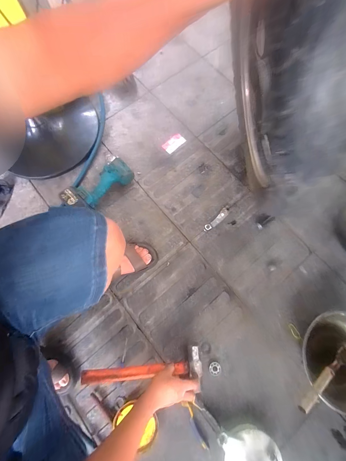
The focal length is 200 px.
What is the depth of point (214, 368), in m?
0.58
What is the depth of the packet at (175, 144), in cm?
77.8
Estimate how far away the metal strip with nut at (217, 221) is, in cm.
69.7
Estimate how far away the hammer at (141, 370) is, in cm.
53.7
